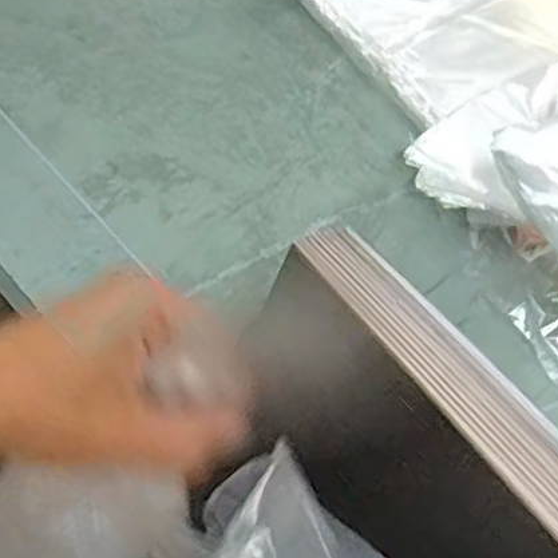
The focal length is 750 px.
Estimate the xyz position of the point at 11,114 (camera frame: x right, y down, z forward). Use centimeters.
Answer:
(-19.1, -11.8, 53.6)

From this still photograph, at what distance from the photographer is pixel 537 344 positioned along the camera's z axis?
43.5 centimetres

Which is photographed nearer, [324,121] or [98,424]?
[98,424]

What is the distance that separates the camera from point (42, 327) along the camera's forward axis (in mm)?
251

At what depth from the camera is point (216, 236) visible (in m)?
0.473

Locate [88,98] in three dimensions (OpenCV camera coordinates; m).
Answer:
(-0.137, -0.131, 0.541)

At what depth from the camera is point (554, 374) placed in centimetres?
42.7

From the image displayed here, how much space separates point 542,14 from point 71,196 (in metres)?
0.354

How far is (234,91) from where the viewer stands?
54.6cm

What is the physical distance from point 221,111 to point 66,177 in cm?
11.8

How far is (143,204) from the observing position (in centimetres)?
49.0

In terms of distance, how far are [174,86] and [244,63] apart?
0.184ft

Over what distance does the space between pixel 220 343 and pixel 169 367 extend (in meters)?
0.019

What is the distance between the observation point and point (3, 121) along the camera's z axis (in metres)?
0.531

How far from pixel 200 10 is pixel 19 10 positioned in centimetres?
14.0

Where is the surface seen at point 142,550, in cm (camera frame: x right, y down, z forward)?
(-5.2, 10.3, 28.6)

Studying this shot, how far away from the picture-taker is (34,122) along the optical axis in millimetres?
530

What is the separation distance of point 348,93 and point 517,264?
0.583 feet

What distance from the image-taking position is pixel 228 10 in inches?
23.01

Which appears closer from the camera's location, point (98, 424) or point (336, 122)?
point (98, 424)
